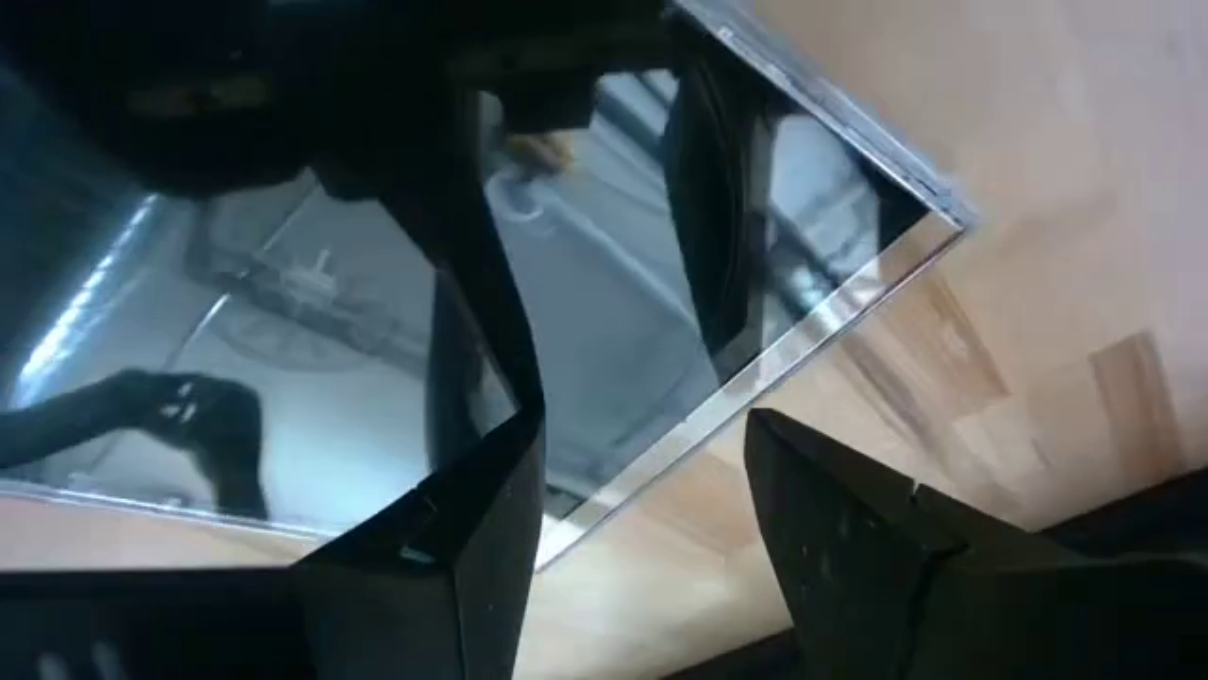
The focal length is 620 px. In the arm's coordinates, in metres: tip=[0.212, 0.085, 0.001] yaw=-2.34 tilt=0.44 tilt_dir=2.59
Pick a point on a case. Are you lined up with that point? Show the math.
Case: at (623, 246)
Spot straight below the gripper: (643, 351)
Offset right in the image ≈ -0.004 m
Offset up in the image ≈ 0.027 m
Image right, in the arm's axes = (cos(yaw), sin(yaw)) = (cos(-2.34), sin(-2.34)) = (-0.696, -0.718)
Image up, in the arm's axes = (-sin(yaw), cos(yaw)) = (0.718, -0.696)
Move = offset right × image right + offset up × image up = -0.004 × (-0.696, -0.718) + 0.027 × (0.718, -0.696) = (0.022, -0.016) m
Goal = tip + move = (0.212, 0.085) + (0.022, -0.016) = (0.234, 0.069) m
Distance to move = √(0.022² + (-0.016)²) = 0.027 m
Lined up (within 0.02 m)? 0.027 ≥ 0.02, so no
